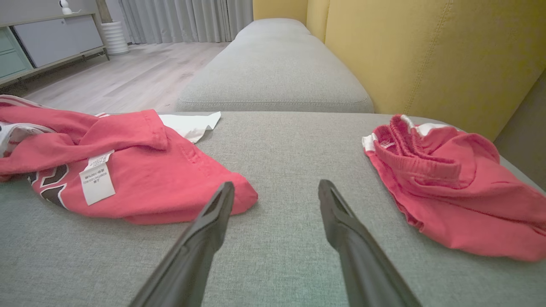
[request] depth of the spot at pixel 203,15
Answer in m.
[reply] 3.070 metres
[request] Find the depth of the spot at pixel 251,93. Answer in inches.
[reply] 21.4 inches
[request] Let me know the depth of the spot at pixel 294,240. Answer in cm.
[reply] 17.8 centimetres
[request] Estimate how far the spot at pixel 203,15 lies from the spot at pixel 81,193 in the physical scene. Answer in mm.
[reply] 3804 millimetres
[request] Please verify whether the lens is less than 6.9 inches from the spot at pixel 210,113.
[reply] no
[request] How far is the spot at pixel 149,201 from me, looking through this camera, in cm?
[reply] 17.9 centimetres
